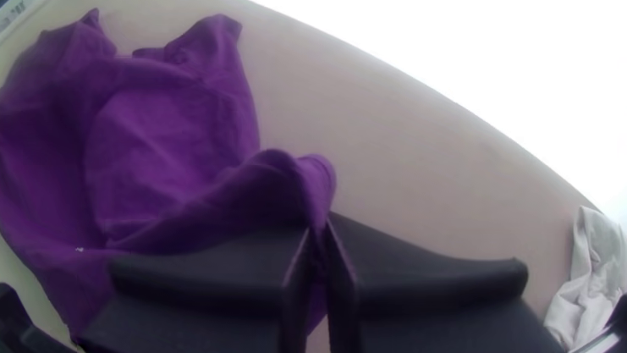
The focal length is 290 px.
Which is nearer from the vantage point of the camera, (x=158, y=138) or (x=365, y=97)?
(x=158, y=138)

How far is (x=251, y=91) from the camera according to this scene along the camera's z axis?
0.958 ft

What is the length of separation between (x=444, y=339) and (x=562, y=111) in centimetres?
53.5

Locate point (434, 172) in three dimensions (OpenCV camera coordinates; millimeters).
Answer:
(121, -2, 275)

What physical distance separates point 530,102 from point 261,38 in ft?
1.341

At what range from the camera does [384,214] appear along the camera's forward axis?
0.253 metres

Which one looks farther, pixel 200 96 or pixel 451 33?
pixel 451 33

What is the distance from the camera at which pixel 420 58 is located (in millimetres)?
349

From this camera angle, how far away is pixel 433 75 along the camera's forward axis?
1.100 ft

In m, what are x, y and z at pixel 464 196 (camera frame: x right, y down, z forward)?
(0.152, 0.024, 0.267)

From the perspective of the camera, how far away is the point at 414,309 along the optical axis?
39 millimetres

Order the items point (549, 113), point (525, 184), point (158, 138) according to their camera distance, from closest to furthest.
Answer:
point (158, 138) → point (525, 184) → point (549, 113)

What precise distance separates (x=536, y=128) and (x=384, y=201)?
0.903 ft

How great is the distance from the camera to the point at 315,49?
0.327 meters

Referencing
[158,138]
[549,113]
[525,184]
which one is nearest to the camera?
[158,138]

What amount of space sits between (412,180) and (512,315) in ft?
0.794

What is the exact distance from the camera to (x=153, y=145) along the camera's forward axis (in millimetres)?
210

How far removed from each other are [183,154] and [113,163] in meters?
0.061

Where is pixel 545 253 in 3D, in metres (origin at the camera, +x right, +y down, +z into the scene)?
(0.262, 0.098, 0.246)

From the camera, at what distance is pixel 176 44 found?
0.276 m

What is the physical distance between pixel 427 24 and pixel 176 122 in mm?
398

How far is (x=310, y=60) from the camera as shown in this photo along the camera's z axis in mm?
318

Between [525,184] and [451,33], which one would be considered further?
[451,33]
